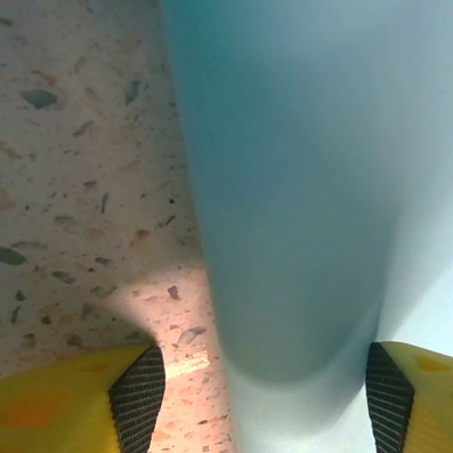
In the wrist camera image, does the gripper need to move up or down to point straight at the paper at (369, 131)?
Shift up, then it points at the paper at (369, 131).
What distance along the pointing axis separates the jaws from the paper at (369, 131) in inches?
It's 0.3 inches.
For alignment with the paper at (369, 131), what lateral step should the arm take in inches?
0.7 inches to the right, approximately.
